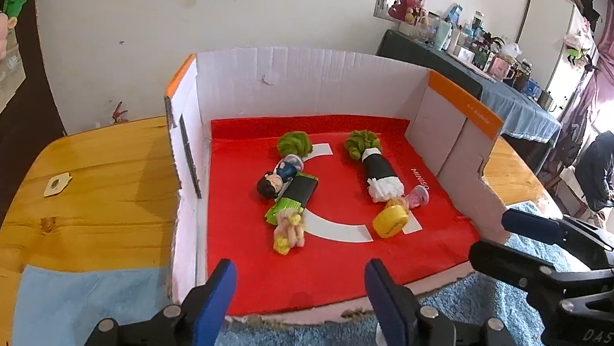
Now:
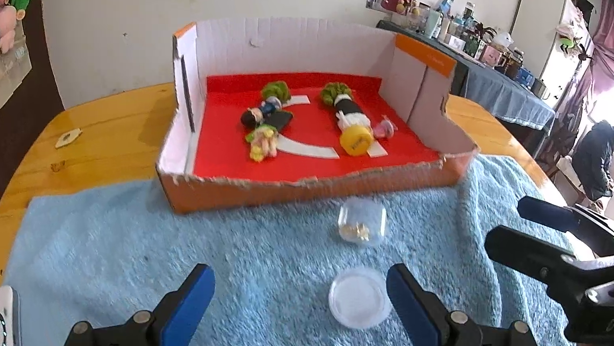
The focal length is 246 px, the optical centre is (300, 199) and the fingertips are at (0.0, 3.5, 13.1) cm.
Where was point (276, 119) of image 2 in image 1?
[299, 189]
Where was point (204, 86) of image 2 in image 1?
[208, 132]
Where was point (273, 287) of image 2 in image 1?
out of view
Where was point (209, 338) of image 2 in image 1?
out of view
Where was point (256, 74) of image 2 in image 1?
[270, 117]
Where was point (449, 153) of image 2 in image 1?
[484, 224]
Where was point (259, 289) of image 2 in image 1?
out of view
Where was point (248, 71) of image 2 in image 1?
[260, 113]
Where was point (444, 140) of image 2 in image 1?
[480, 208]
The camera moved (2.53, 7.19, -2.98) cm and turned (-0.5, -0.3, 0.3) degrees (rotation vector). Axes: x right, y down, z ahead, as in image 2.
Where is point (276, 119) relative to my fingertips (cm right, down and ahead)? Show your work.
Same point in image 1: (299, 189)
Lens distortion: small
With the camera's turn undone = (299, 189) rotated by (0.5, 0.3, -0.3) degrees = (300, 187)
Shift in y = 187 - 119 = 68 px
Pixels from centre = 187 - 199 = -12 px
Depth = (focal length · move down - pixels from centre · move ahead) / shift = (246 · 7.19 - (-12) · (-2.98)) / 68 = (1768.74 - 35.76) / 68 = 1732.98 / 68 = 25.5 cm
Right of the camera ≈ -2.6 cm
Down from the camera ≈ -8.7 cm
From the fingertips = (right, down, depth) - fingertips = (-2.6, -8.7, 25.5) - (0.0, 3.5, 13.1) = (-2.6, -12.2, 12.4) cm
Between the fingers? no
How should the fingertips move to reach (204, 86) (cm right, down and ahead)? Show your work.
Same point in image 1: (208, 132)
Lens distortion: too large to triangulate
Depth by eye ≈ 28.2 cm
Right of the camera ≈ -12.7 cm
Down from the camera ≈ -14.9 cm
From the fingertips = (right, down, depth) - fingertips = (-12.7, -14.9, 28.2) - (0.0, 3.5, 13.1) = (-12.7, -18.4, 15.1) cm
Between the fingers? no
